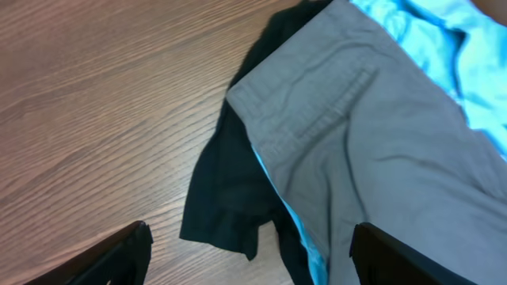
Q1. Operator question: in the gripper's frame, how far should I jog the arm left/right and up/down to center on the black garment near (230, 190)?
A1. Move the gripper 0.027 meters to the left and 0.122 meters down.

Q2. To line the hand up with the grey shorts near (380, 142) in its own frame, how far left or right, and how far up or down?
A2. The in-plane displacement from the gripper axis to the grey shorts near (380, 142) amounts to 0.161 meters to the right and 0.064 meters down.

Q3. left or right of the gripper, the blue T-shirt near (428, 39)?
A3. Right, I think.

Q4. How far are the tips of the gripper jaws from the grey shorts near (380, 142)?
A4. It measures 0.282 meters.

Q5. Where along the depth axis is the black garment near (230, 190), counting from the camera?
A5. Looks like 0.328 meters.

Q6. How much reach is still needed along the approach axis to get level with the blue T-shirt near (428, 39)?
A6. Roughly 0.292 meters ahead of the tips.

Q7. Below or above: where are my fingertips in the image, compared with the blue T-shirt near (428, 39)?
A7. In the image, the fingertips are below the blue T-shirt near (428, 39).

